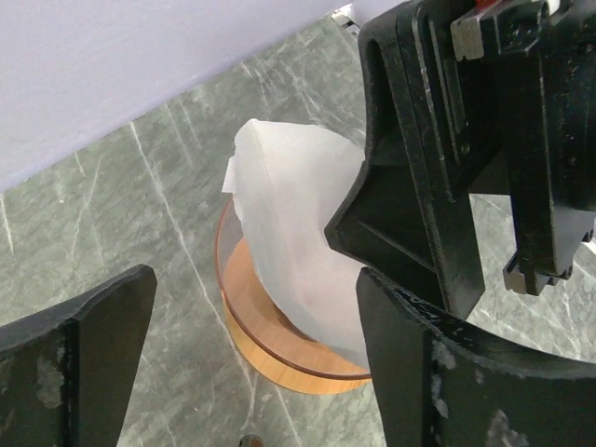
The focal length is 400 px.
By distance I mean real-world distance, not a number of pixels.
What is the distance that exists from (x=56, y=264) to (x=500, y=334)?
451 mm

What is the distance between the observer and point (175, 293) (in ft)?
1.23

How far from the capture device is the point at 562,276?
128 mm

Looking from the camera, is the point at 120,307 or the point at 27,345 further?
the point at 120,307

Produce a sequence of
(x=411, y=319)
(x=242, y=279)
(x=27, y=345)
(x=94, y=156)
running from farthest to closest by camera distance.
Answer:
(x=94, y=156)
(x=242, y=279)
(x=411, y=319)
(x=27, y=345)

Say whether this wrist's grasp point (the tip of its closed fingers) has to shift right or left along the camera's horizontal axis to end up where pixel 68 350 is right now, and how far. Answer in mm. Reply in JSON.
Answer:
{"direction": "left", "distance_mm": 34}

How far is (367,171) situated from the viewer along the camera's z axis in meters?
0.14

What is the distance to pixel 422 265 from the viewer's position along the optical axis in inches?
5.94

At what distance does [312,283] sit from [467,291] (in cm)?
6.6

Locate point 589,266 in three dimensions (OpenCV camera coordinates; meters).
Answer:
(0.342, 0.051, 0.493)

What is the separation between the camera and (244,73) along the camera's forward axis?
0.50 metres

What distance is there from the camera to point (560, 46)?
9.8 cm

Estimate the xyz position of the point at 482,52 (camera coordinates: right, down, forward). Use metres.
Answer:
(0.042, -0.039, 0.094)

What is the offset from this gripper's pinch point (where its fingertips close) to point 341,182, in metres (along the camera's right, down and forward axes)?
(0.036, -0.037, 0.037)

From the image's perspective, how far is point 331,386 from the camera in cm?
23.7

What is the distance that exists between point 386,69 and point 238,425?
0.33m

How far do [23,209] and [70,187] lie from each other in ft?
0.16

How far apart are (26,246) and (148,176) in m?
0.13

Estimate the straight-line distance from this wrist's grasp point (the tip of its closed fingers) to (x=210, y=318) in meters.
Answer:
0.24

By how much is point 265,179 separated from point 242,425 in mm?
259

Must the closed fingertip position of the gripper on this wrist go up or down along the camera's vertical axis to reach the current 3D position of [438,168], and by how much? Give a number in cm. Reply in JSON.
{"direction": "up", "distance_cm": 3.3}

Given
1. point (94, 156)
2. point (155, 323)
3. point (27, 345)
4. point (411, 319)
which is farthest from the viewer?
point (94, 156)

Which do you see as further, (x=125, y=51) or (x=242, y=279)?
(x=125, y=51)

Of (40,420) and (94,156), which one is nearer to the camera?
(40,420)

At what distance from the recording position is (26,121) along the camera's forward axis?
0.35 m

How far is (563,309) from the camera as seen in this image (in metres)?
0.46

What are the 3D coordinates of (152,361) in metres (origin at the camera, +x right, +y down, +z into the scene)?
(-0.130, 0.123, 0.347)
